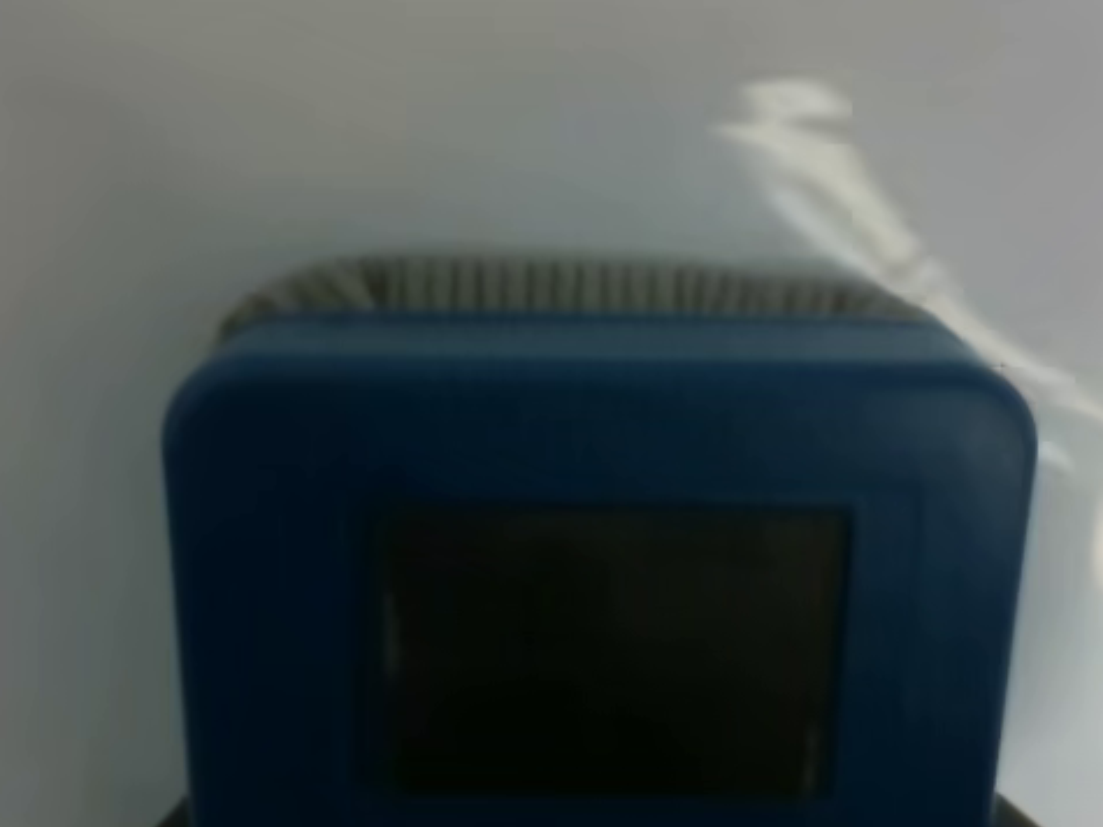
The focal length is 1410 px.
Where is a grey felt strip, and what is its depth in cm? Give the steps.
Pixel: (579, 286)
Opposite edges: (241, 300), (872, 284)
Span in pixels = √((872 - 241)² + (300 - 284)²) = 631 px
Real span ≈ 4.9 cm
Distance = focal length × real span / span in pixels = 1410 × 4.9 / 631 = 10.9 cm
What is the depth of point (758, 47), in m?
0.105
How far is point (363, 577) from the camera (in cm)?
9.3
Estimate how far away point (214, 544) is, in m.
0.092
